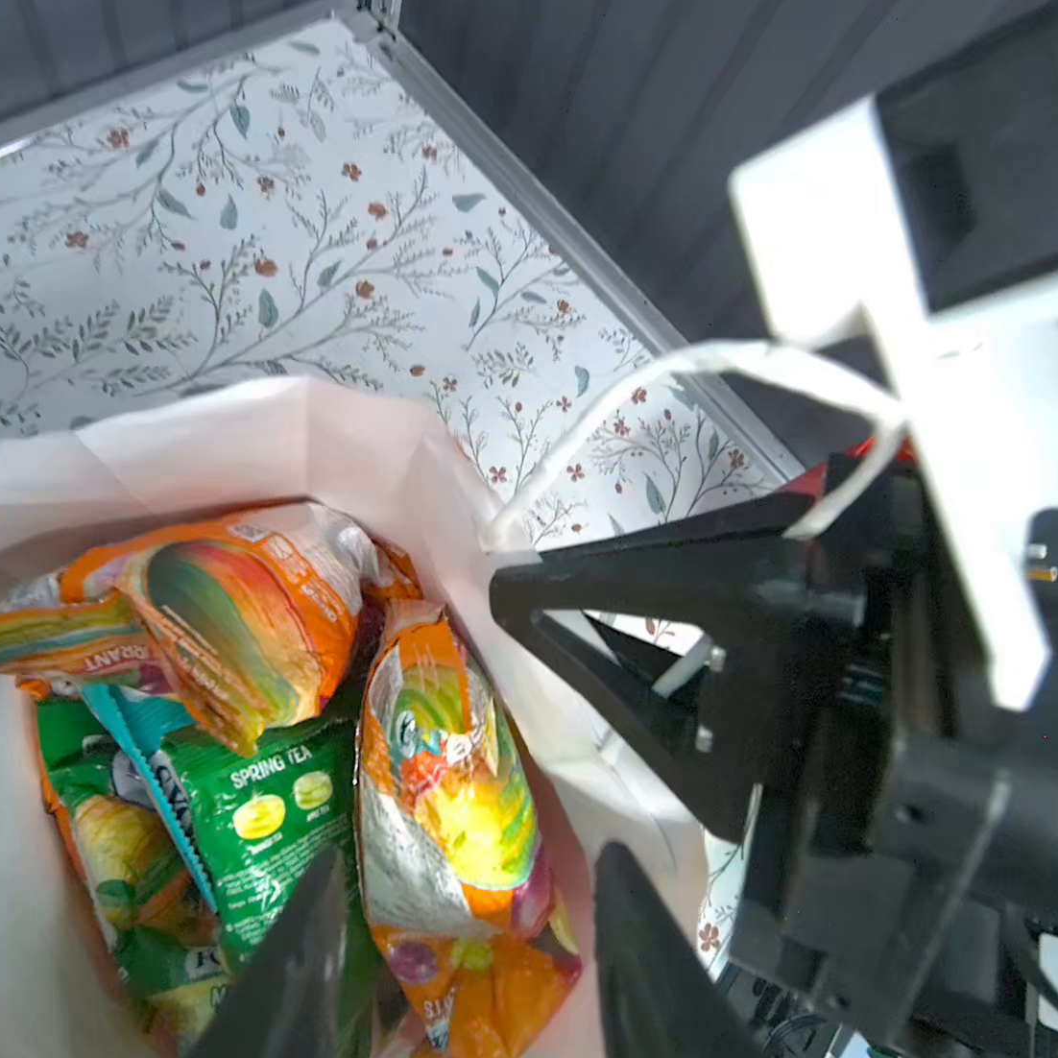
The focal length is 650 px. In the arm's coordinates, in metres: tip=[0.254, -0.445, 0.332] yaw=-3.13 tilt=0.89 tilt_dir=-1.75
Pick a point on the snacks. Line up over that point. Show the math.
Snacks: pixel (243, 637)
Spot straight below the gripper: (375, 848)
Gap right in the picture ≈ -0.043 m
Gap up in the picture ≈ 0.055 m
Picture right, in the arm's axes = (cos(yaw), sin(yaw)) = (cos(-3.13), sin(-3.13)) = (-1.000, -0.012)
Picture up, in the arm's axes = (-sin(yaw), cos(yaw)) = (0.012, -1.000)
Move = gap right · picture right + gap up · picture up = -0.043 · (-1.000, -0.012) + 0.055 · (0.012, -1.000) = (0.044, -0.054) m
Target = tip + move = (0.254, -0.445) + (0.044, -0.054) = (0.298, -0.499) m
Length of the move = √(0.044² + (-0.054)²) = 0.070 m
Already lined up (within 0.02 m)? 0.070 ≥ 0.02, so no
